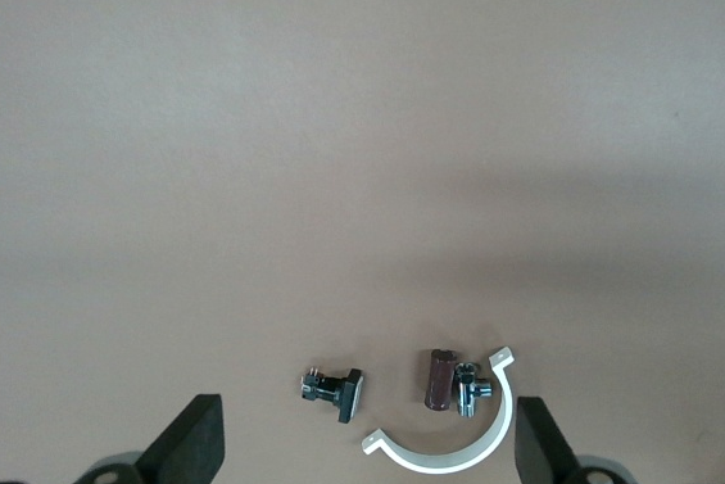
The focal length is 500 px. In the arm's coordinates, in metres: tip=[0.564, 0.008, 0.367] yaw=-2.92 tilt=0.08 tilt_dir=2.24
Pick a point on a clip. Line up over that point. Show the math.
Clip: at (498, 430)
Going straight down, the gripper lands at: (378, 239)
Error right in the image ≈ 0.130 m
Error up in the image ≈ -0.221 m
Image right, in the arm's axes = (cos(yaw), sin(yaw)) = (cos(-2.92), sin(-2.92)) = (-0.976, -0.220)
Image up, in the arm's axes = (-sin(yaw), cos(yaw)) = (0.220, -0.976)
Move = error right * image right + error up * image up = 0.130 * (-0.976, -0.220) + (-0.221) * (0.220, -0.976) = (-0.175, 0.187) m
Target = tip + move = (0.564, 0.008) + (-0.175, 0.187) = (0.389, 0.195) m
Distance to move = sqrt((-0.175)^2 + 0.187^2) = 0.256 m
Lined up to begin with (within 0.02 m)? 0.256 >= 0.02, so no
